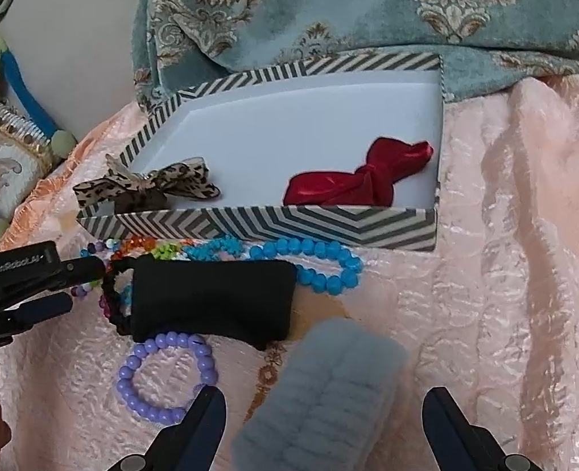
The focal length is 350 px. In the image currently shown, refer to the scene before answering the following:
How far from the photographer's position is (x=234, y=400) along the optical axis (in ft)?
0.547

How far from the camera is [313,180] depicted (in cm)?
24.2

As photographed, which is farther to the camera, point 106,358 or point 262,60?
point 262,60

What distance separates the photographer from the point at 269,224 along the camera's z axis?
0.734ft

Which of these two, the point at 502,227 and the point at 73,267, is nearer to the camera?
the point at 502,227

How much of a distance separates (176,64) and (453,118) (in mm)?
388

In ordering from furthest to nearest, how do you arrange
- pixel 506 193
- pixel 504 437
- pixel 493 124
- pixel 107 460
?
pixel 493 124, pixel 506 193, pixel 107 460, pixel 504 437

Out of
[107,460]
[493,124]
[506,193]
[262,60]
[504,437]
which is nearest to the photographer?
[504,437]

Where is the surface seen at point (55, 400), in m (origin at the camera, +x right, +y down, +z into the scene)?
(-0.186, 0.115, 0.206)

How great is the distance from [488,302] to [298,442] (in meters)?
0.118

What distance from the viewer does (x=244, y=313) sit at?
0.606 feet

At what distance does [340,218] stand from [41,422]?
0.270m

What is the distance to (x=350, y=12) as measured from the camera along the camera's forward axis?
366 mm

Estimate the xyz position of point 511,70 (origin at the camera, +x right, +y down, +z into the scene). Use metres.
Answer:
(0.221, -0.187, 0.286)

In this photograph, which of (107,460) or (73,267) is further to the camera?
(73,267)

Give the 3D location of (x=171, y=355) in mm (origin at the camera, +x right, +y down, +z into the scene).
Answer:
(-75, 72, 202)

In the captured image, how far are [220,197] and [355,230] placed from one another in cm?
13.8

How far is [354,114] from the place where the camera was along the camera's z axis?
0.320 metres

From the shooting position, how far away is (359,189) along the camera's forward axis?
214 millimetres

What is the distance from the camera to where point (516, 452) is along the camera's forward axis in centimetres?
10.1

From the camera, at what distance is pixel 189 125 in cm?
42.8

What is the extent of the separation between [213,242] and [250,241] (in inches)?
1.12

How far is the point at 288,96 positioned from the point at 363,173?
0.205 meters
